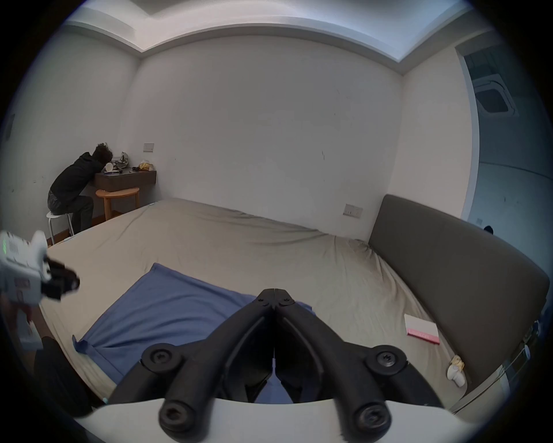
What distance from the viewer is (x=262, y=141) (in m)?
1.26

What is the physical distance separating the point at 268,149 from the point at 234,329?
1383 millimetres

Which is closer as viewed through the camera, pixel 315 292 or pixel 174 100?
pixel 315 292

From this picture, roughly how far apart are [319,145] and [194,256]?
1.22 m

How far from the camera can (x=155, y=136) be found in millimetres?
1279

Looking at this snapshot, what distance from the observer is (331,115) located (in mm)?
1150

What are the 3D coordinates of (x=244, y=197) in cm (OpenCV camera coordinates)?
(-28.4, -21.3, 141.9)

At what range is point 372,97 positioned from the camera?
1044 mm

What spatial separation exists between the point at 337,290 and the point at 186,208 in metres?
1.25

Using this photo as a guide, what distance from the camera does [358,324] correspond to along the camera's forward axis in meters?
0.50

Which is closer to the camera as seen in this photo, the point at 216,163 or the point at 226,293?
the point at 226,293

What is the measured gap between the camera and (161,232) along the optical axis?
805 millimetres

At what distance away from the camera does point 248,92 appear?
1.13 m

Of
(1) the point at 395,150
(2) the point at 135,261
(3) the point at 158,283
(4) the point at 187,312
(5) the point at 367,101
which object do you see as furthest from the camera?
(1) the point at 395,150

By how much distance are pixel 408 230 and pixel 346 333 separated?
2.794 feet

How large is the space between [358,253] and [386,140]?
3.445ft

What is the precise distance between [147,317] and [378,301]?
92.8 cm

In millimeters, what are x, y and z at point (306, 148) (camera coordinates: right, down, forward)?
(250, -609, 1257)

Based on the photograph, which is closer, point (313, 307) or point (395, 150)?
point (313, 307)

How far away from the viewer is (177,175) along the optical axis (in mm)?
1398

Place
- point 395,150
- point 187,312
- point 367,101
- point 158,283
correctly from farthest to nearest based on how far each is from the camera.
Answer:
point 395,150
point 367,101
point 158,283
point 187,312

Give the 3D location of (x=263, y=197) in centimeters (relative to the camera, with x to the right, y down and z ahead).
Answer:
(-11.6, -21.2, 140.6)

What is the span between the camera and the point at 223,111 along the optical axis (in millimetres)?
1194
